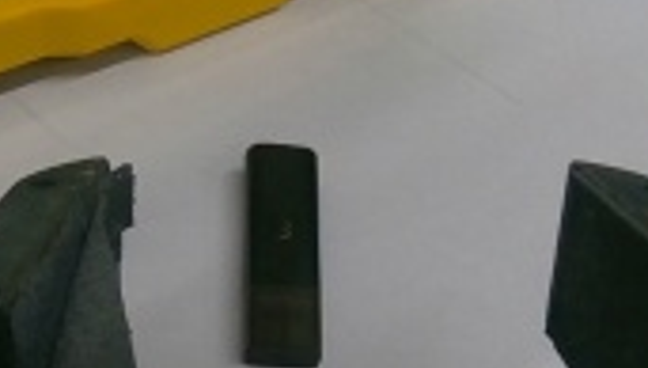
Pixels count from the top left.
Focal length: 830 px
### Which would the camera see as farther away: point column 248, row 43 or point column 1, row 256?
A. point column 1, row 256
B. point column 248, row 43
B

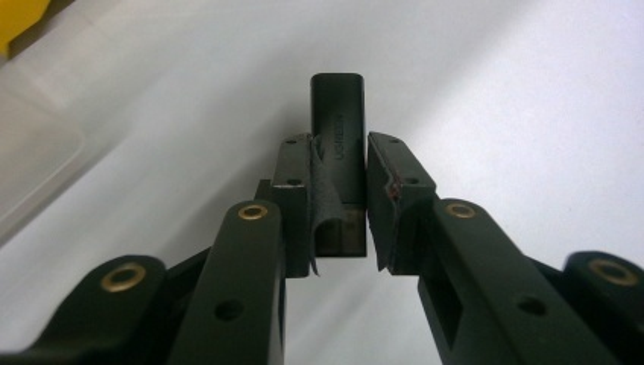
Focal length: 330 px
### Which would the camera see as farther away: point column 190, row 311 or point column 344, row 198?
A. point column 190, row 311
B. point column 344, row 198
B

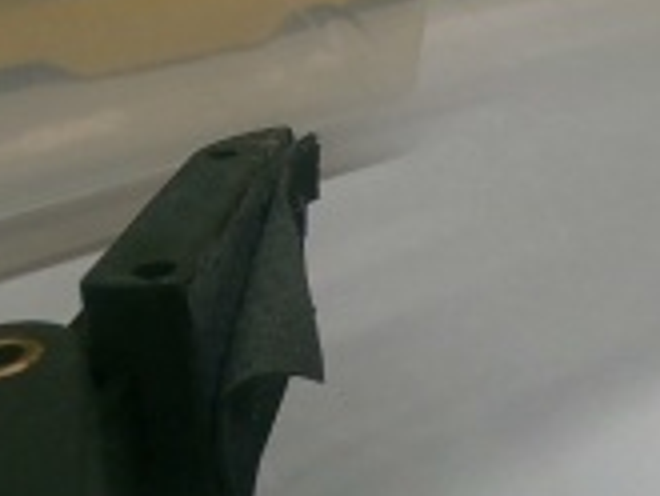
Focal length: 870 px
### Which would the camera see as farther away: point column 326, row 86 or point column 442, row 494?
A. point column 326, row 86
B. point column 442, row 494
A

